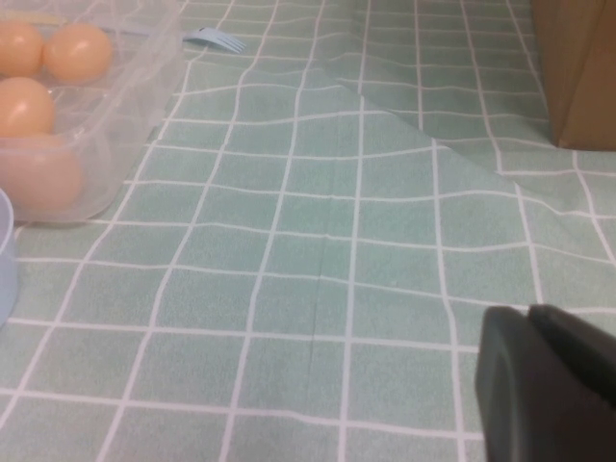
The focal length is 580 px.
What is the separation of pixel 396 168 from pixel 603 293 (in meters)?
0.141

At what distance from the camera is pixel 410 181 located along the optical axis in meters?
0.366

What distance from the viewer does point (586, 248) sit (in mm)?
321

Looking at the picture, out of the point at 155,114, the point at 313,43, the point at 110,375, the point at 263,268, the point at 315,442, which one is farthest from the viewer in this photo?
the point at 313,43

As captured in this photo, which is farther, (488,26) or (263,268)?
(488,26)

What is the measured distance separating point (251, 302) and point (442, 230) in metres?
0.119

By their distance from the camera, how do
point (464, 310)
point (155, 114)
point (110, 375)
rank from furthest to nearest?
point (155, 114)
point (464, 310)
point (110, 375)

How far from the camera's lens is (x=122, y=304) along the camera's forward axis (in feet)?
0.965

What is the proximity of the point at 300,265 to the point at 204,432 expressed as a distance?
105 mm

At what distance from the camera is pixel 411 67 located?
1.610 feet

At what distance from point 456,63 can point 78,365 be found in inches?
15.25

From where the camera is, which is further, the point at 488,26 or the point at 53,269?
the point at 488,26

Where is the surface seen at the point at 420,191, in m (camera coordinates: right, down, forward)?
(0.074, -0.029, 0.358)

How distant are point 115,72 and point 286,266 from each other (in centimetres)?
26.3

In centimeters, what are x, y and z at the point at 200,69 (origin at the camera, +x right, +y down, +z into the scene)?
(-8.2, -13.9, 48.3)

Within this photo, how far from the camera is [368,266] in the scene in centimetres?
31.2

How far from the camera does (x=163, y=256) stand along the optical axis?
1.052ft

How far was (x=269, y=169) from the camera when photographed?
1.251 ft

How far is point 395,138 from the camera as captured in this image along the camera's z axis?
15.67 inches

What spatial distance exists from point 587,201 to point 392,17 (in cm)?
30.5

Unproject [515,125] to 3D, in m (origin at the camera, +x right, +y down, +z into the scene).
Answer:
(0.154, -0.080, 0.419)

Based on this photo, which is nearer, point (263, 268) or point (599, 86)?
point (263, 268)

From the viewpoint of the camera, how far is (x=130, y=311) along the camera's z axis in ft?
0.953
